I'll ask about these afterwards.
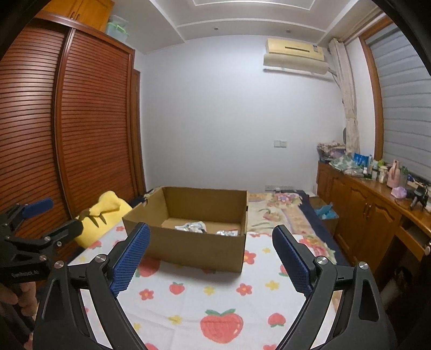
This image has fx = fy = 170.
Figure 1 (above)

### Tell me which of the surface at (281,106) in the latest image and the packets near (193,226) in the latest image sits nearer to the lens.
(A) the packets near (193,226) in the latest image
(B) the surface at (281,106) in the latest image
A

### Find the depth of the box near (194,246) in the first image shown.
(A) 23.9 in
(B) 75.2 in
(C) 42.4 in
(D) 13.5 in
D

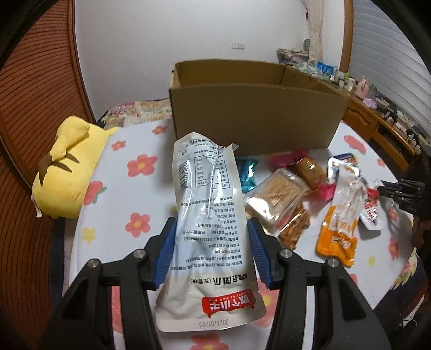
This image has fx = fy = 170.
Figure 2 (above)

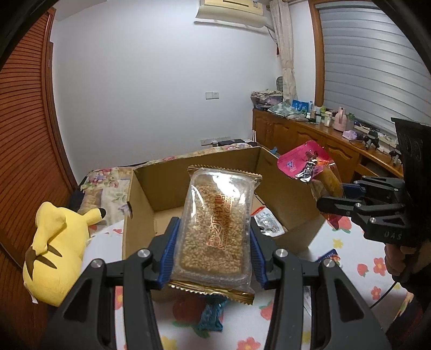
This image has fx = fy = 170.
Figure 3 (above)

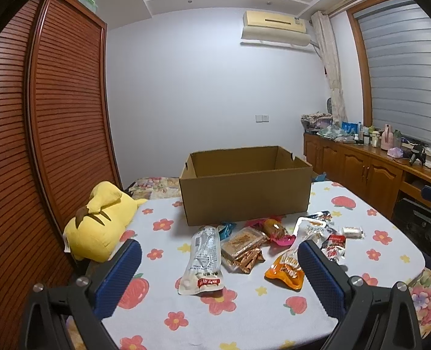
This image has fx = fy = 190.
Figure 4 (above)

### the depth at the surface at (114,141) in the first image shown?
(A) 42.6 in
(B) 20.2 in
A

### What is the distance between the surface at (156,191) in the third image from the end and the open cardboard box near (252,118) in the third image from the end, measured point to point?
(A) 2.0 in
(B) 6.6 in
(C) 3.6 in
B

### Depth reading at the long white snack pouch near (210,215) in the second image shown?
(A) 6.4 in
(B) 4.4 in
B

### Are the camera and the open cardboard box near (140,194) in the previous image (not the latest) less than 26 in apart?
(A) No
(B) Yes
B

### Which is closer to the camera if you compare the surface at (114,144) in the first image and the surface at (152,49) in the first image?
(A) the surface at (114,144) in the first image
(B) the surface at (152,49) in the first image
A

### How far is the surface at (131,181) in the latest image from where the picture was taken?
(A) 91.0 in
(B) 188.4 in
A

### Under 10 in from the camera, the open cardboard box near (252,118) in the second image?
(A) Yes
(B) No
A

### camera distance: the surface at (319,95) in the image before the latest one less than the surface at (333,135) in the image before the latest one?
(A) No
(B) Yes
A

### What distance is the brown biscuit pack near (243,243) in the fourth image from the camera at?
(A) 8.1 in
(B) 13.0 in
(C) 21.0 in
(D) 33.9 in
B

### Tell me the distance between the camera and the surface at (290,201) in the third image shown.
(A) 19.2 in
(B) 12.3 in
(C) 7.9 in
B

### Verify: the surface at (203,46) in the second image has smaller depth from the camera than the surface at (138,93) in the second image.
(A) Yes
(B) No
A

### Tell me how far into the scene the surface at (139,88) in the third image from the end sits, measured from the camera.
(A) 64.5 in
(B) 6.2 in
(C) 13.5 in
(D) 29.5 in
A

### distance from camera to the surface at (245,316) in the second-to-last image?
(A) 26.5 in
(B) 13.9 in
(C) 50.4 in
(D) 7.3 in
D

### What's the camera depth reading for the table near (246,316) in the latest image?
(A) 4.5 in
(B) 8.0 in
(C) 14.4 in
B

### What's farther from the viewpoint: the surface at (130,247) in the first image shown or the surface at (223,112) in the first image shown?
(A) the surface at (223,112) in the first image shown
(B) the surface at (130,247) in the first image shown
A

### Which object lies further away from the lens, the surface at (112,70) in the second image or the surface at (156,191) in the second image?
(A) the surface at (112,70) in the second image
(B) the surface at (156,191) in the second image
A

